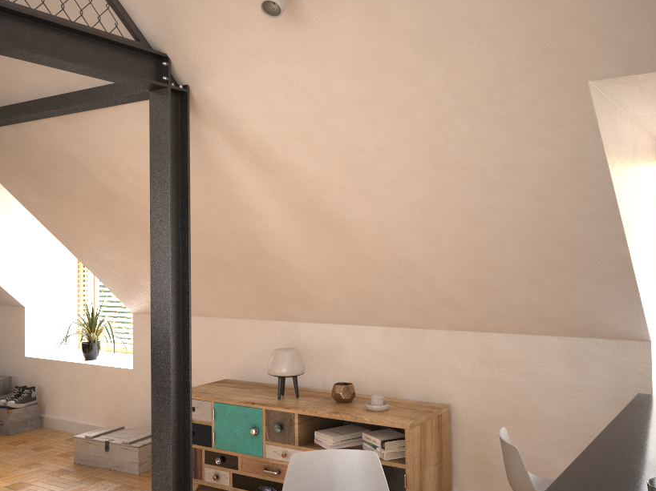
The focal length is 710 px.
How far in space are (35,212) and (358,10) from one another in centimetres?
324

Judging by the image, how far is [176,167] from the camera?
134 inches

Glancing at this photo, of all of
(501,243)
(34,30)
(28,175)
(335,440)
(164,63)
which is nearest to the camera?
(34,30)

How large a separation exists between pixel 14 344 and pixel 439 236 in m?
4.77

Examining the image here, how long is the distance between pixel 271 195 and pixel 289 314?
1.29 meters

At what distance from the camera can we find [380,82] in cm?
298

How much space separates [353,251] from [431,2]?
1735 millimetres

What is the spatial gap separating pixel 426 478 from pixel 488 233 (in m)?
1.48

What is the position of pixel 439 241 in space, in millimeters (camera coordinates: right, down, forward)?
(576, -22, 3709)

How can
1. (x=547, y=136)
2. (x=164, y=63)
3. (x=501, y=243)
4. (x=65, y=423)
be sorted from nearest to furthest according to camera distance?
1. (x=547, y=136)
2. (x=164, y=63)
3. (x=501, y=243)
4. (x=65, y=423)

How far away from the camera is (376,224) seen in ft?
12.4

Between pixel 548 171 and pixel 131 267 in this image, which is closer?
pixel 548 171

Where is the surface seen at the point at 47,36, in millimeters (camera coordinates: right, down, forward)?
(-1119, -835, 2787)

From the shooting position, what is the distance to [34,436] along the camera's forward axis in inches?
241

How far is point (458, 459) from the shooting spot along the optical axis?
4347 mm

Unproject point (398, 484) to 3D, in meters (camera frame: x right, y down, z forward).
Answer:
(0.38, 1.30, 3.90)

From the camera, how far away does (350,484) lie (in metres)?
2.53

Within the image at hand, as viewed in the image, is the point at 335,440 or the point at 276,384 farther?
the point at 276,384

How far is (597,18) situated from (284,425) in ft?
9.48

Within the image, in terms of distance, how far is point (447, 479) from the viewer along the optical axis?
14.1 feet

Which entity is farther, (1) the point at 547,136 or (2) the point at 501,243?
(2) the point at 501,243

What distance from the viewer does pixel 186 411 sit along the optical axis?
3393mm

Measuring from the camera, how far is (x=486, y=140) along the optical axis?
3.04 m
